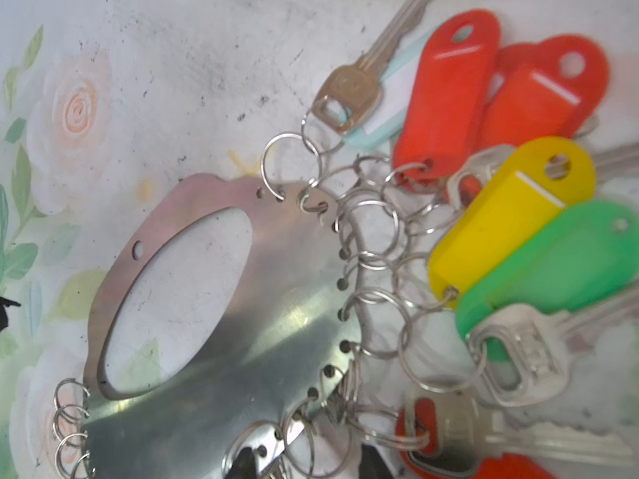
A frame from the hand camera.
Q1. Quick one: depth of the green tag located at (583, 257)? No need to be exact.
A1. ~3 inches.

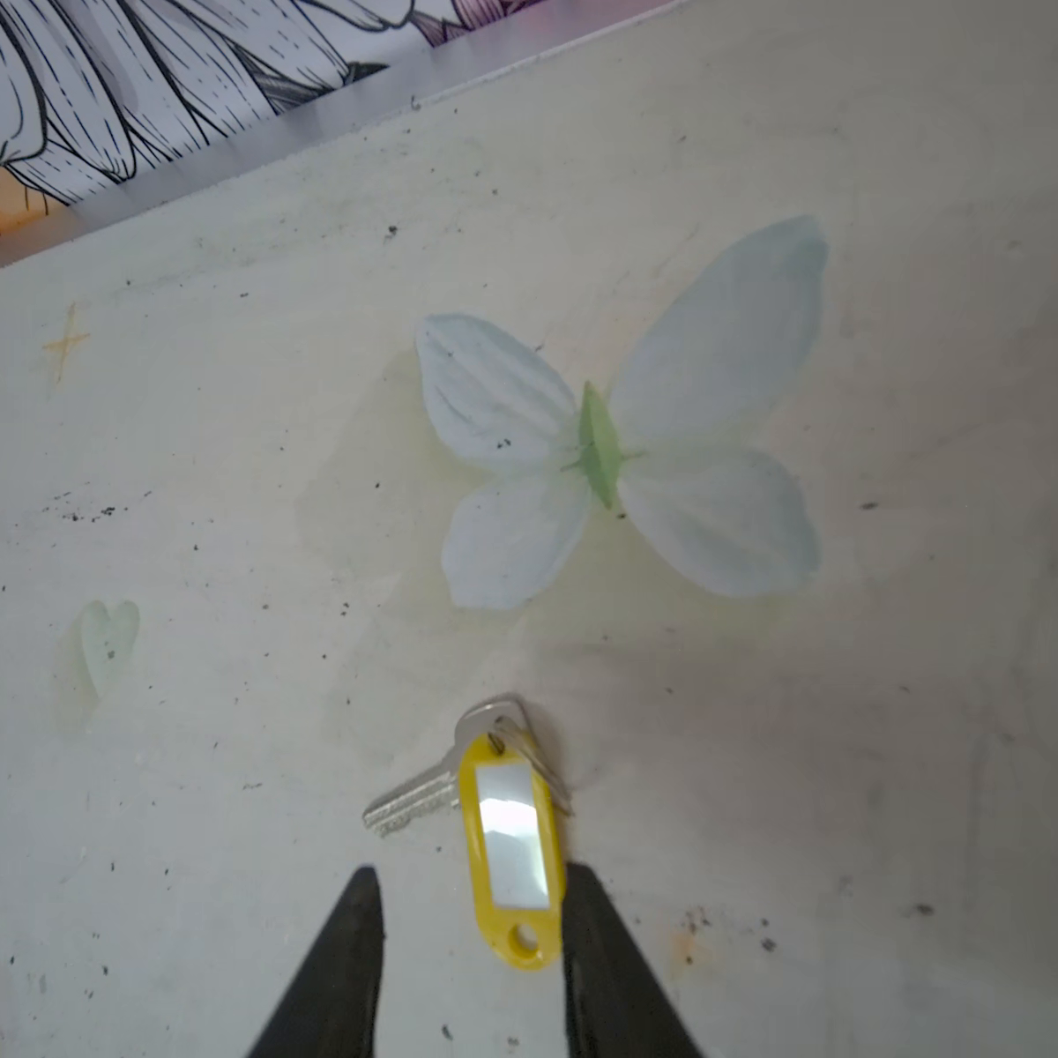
Q2. Quick one: depth of the key located at (425, 795)? No need to be exact.
A2. ~6 inches.

